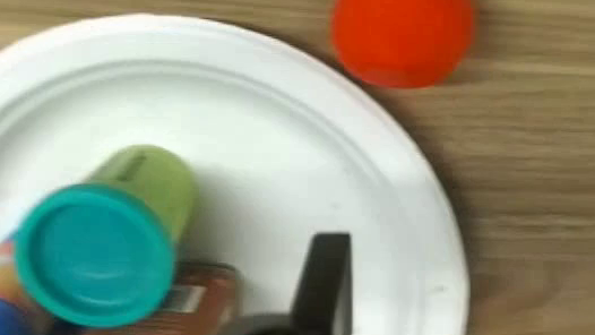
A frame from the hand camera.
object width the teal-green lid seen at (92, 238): 5 cm
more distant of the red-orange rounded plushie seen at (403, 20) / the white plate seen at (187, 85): the white plate
